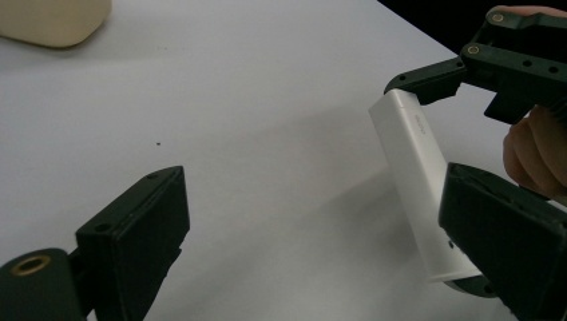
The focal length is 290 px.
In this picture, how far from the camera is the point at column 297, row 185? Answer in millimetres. 192 mm
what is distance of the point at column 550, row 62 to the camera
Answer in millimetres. 135 mm
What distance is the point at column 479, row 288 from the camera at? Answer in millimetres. 98 mm
